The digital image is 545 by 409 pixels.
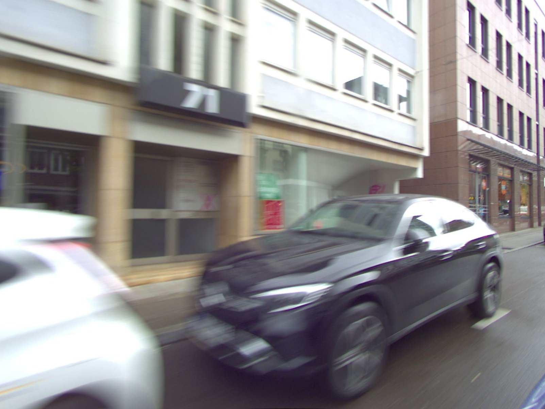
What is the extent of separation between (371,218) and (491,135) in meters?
14.6

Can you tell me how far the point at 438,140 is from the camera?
1414cm

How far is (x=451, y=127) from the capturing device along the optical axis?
13708 mm

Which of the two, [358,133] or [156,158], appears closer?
[156,158]

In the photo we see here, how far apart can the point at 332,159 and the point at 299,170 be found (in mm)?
1909

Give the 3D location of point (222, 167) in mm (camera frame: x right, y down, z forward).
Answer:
(-1102, -795, 7631)

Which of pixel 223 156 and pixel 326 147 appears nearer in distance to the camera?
pixel 223 156

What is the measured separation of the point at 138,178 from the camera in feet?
21.8

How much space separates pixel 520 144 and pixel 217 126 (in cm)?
1916

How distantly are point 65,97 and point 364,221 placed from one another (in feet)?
15.4

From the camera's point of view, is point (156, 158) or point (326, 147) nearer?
point (156, 158)

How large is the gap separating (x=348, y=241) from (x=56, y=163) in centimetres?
684

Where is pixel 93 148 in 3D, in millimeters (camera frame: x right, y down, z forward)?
(-3180, -954, 6178)

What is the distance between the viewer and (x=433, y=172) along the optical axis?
46.8 feet

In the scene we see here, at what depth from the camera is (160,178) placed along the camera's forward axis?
6966mm

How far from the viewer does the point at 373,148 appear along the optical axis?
973cm

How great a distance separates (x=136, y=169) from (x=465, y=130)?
13082mm

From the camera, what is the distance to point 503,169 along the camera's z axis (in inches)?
664

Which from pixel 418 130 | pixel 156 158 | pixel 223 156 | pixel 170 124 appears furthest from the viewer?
pixel 418 130

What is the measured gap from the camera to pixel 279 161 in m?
8.45

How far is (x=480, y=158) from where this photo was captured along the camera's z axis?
16264 millimetres

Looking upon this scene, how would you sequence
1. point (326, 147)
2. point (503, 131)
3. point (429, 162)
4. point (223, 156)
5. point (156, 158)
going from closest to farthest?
1. point (156, 158)
2. point (223, 156)
3. point (326, 147)
4. point (429, 162)
5. point (503, 131)

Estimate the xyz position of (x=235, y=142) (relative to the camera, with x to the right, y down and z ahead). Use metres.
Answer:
(-0.74, -1.19, 6.81)
